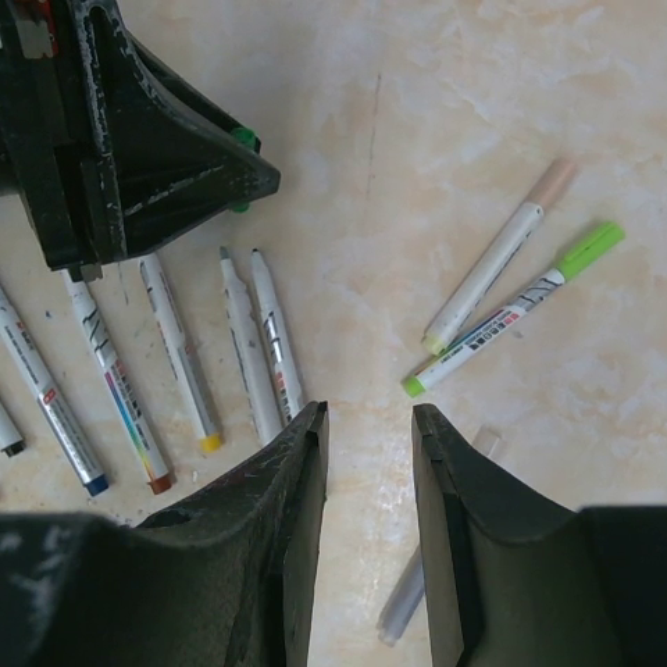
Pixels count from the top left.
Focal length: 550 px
> left/right distance from the fingertips to the yellow cap seen at column 211, row 443
Left: 81 mm.
> How far to the left or right of where the gripper is pointing is the green cap seen at column 606, row 235?
Right: 119 mm.
> What distance separates the yellow cap seen at column 211, row 443 from the camera?
265 mm.
> What's the approach distance from the fingertips to the green cap seen at column 606, row 235?
142 mm.
